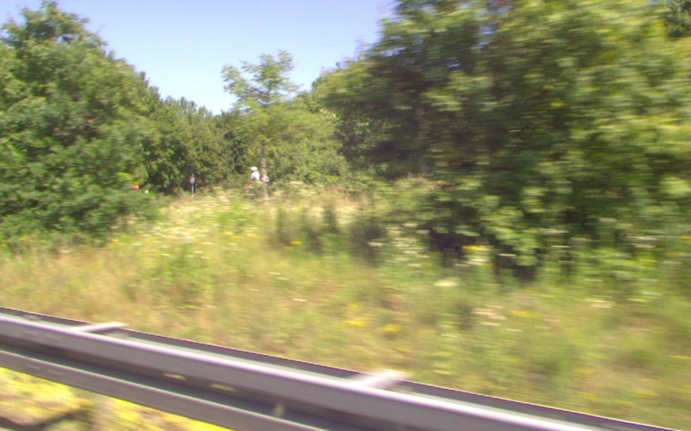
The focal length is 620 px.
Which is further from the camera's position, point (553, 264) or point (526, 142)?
point (526, 142)

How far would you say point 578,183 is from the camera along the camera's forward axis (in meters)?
6.40

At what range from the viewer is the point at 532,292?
6266 millimetres

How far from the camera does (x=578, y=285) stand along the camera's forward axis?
609 centimetres

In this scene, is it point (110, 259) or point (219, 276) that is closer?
point (219, 276)

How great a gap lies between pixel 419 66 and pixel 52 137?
24.2ft

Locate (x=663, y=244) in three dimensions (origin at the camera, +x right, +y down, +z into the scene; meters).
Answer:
(3.08, 0.27, 5.88)

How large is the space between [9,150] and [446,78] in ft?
29.2

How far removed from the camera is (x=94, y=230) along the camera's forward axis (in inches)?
452

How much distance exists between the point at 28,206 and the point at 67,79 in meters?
2.83

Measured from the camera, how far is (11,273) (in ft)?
29.7

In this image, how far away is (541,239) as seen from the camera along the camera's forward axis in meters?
6.42

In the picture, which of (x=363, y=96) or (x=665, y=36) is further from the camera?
(x=363, y=96)

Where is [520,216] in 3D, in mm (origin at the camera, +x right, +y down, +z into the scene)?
(1874, 7, 6524)

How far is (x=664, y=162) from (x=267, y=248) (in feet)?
16.8

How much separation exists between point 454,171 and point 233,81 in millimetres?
13809

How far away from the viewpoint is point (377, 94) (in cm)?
757

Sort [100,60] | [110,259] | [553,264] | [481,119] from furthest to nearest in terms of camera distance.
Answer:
[100,60]
[110,259]
[481,119]
[553,264]

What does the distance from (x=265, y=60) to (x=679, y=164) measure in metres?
13.8

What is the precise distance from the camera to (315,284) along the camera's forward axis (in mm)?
7108

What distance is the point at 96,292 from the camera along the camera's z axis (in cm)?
801

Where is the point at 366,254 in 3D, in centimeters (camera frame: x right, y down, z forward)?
(28, 47, 789)

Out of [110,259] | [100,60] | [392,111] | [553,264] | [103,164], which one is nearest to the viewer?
[553,264]
